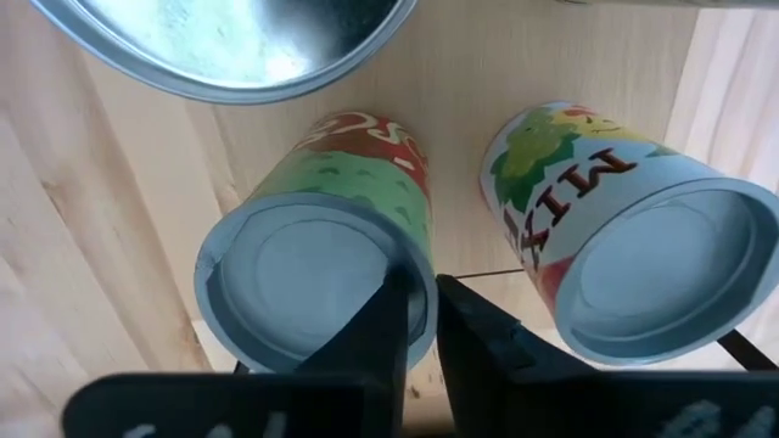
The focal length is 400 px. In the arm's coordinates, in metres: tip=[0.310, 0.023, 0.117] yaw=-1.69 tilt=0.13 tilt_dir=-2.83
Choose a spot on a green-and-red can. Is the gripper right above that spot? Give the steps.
Green-and-red can: at (309, 274)
Going straight down, the gripper lands at: (424, 288)
Offset right in the picture: about -0.033 m
Offset up in the picture: about -0.001 m
Picture right, in the arm's axes = (cos(yaw), sin(yaw)) = (cos(-1.69), sin(-1.69)) = (-0.119, -0.993)
Picture up, in the arm's axes = (-sin(yaw), cos(yaw)) = (0.993, -0.119)
Move = offset right * picture right + offset up * picture up = -0.033 * (-0.119, -0.993) + (-0.001) * (0.993, -0.119) = (0.003, 0.033) m
New position = tip + move = (0.310, 0.023) + (0.003, 0.033) = (0.313, 0.056) m
Distance to move = sqrt(0.003^2 + 0.033^2) = 0.033 m
Lined up (within 0.02 m)? 0.033 >= 0.02, so no
